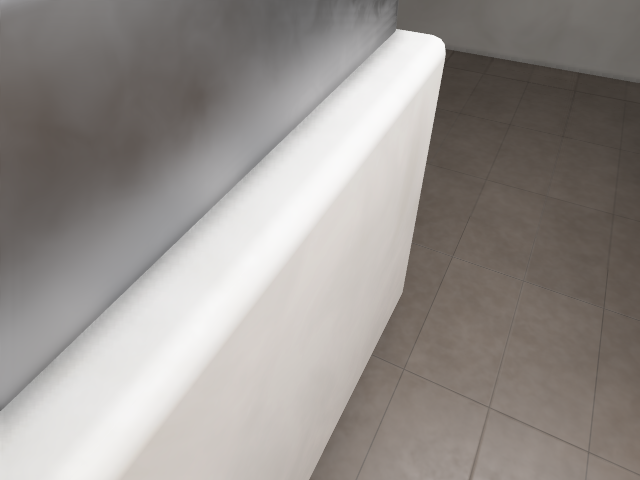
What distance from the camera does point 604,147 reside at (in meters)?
2.441

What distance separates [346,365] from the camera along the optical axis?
3.686 feet

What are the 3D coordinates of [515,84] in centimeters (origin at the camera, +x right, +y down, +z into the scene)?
(133.5, -106.2, 297.5)

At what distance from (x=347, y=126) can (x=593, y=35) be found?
3.044 meters

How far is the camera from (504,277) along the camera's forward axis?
181.8 centimetres

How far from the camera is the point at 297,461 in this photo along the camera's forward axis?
0.985 metres

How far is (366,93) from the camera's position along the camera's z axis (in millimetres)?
789

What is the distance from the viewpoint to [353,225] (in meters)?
0.772

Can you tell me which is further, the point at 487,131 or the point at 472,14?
the point at 472,14

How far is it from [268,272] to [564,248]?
1.798 m

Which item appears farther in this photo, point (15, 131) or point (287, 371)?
point (287, 371)

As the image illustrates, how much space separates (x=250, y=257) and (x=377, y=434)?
3.566 ft

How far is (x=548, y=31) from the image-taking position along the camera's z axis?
3001mm

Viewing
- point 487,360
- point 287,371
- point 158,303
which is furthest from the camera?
point 487,360

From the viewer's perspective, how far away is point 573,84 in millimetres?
2955

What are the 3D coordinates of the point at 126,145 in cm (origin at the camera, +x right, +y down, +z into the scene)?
(-18.8, -9.2, 42.4)

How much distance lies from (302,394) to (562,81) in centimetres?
306.9

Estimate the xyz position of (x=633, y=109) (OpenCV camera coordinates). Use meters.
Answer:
(1.952, -0.812, 2.713)

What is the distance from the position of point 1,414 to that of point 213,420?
0.698ft

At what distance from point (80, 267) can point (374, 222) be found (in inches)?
23.24

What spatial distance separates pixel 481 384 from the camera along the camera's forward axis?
1497 mm

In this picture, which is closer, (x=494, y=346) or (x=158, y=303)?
(x=158, y=303)

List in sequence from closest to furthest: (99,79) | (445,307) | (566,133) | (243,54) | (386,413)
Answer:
(99,79)
(243,54)
(386,413)
(445,307)
(566,133)
